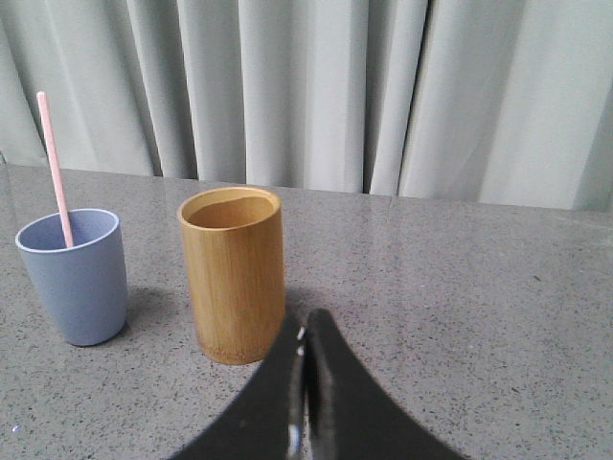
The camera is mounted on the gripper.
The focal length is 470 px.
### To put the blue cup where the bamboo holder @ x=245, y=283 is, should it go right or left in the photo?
right

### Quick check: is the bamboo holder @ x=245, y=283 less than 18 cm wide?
yes

